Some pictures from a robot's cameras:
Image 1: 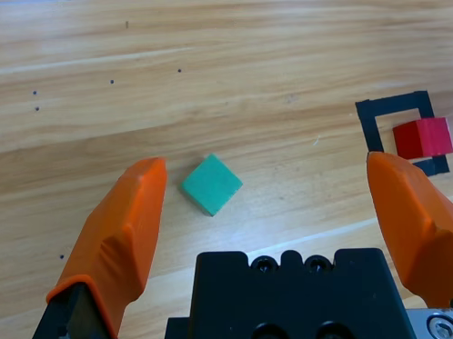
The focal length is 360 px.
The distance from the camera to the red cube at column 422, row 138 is 37.7 cm.
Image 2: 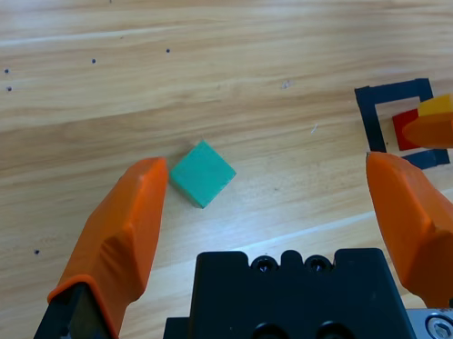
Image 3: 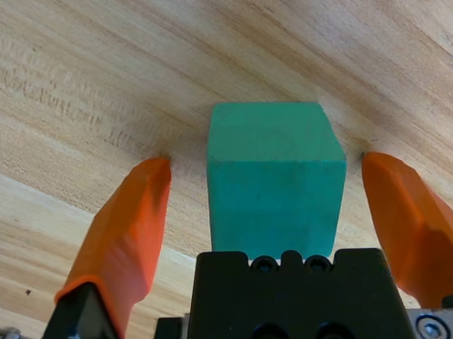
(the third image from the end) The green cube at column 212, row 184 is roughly 4.0 cm across.
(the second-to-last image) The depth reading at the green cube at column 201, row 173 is 28.8 cm.
